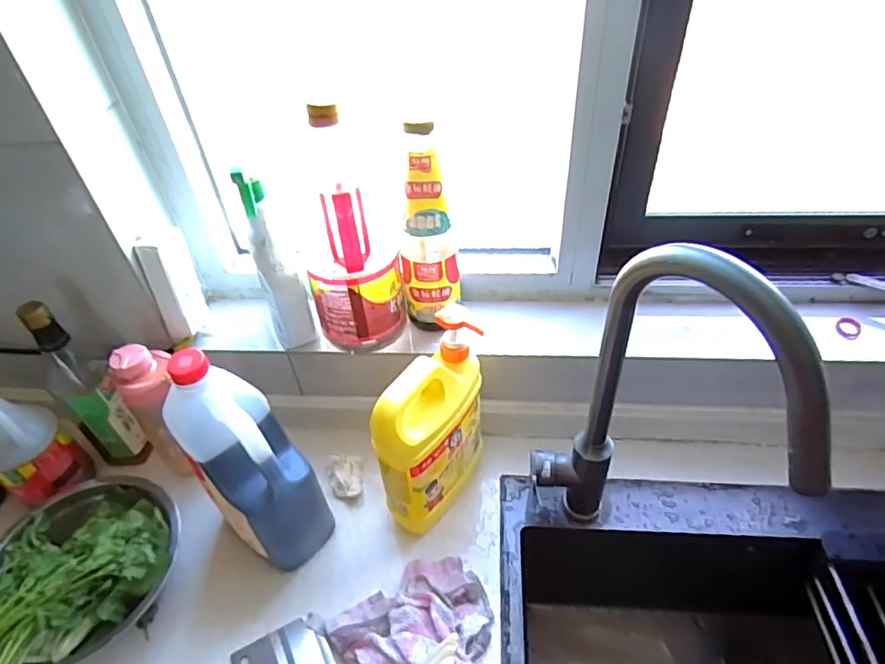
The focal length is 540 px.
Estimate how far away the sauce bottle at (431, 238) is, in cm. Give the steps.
Opposite edges: (419, 122), (435, 328)
Actual size: about 24.3 cm
Size in pixels = sqrt((435 - 419)^2 + (328 - 122)^2) = 207 px
Distance from the camera = focal length * actual size / size in pixels = 540 * 24.3 / 207 = 63.4 cm
